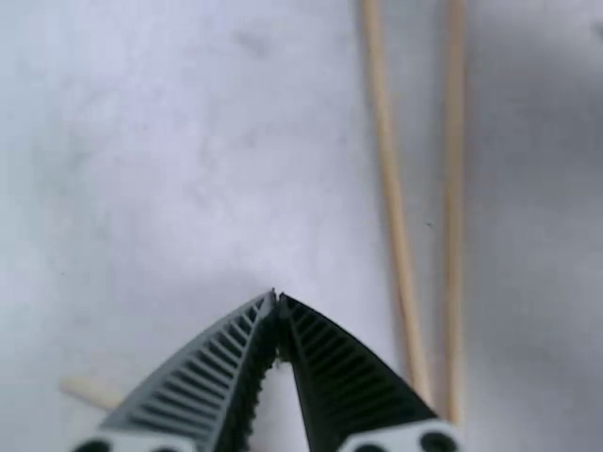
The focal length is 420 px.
What's the depth of point [73, 400] in this frame?
14.1 cm, roughly.
Estimate how far from the lens point [508, 330] is.
Roughly 12.7 cm from the viewpoint.
Point [486, 342] to point [73, 400], how far?
13.3 cm
